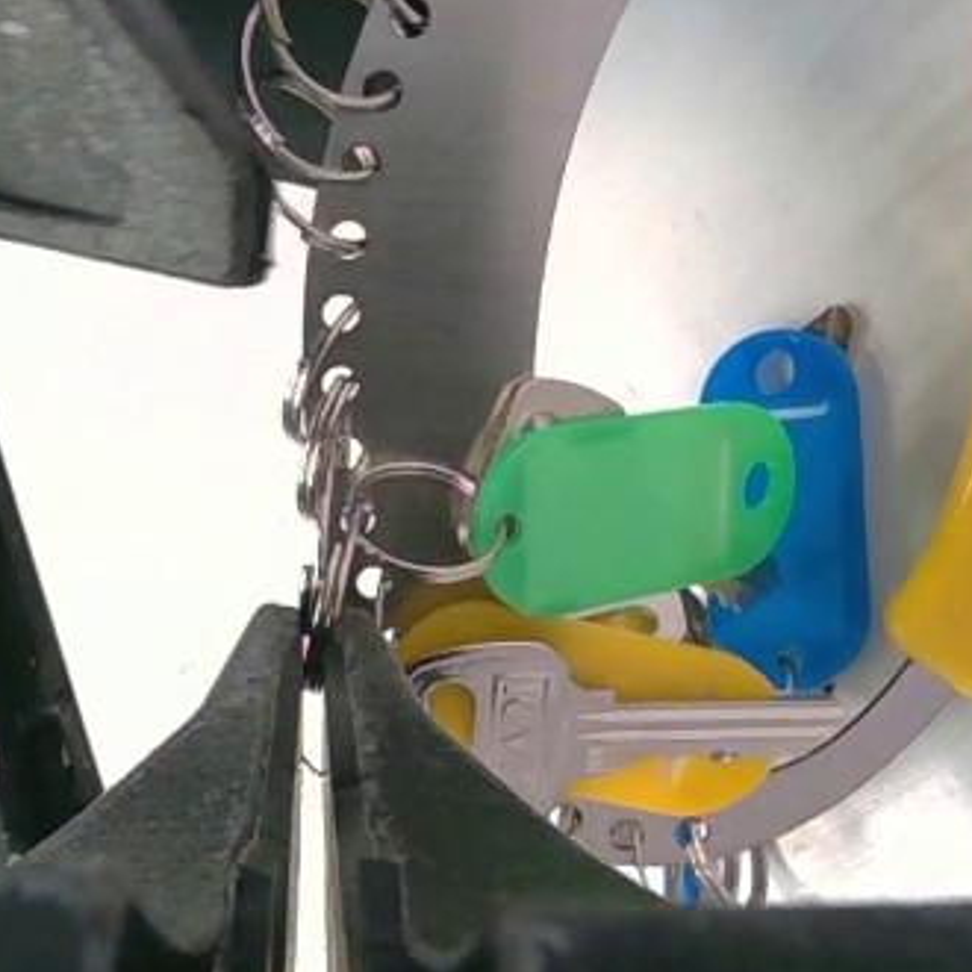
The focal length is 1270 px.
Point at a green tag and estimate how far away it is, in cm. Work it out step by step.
Pixel: (643, 502)
Edge pixels: (620, 418), (649, 593)
Size in the image = sqrt((649 - 620)^2 + (593 - 418)^2) = 177 px
True size: about 2.0 cm
Distance from the camera = focal length * true size / size in the image = 1270 * 2.0 / 177 = 14.4 cm
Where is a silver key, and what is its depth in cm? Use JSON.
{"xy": [555, 734], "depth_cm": 13.9}
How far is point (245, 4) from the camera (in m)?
0.151
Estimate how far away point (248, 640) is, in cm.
12.9
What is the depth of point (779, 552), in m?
0.158
